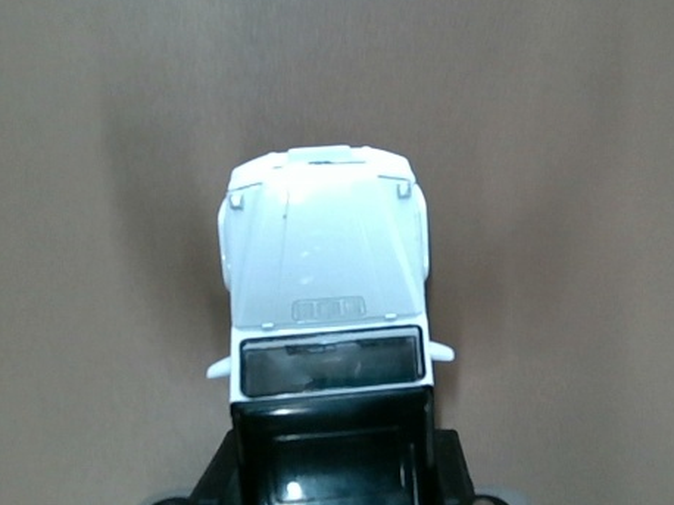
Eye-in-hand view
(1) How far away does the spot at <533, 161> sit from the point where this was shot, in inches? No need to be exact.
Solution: ~6 inches
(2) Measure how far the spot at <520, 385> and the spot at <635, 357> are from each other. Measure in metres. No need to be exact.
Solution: ~0.04 metres
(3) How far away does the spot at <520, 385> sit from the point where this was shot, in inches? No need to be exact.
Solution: ~7 inches
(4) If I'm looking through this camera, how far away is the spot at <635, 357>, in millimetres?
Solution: ~171 millimetres
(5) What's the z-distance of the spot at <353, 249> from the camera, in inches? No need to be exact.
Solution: ~5 inches
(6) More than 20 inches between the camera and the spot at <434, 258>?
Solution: nope
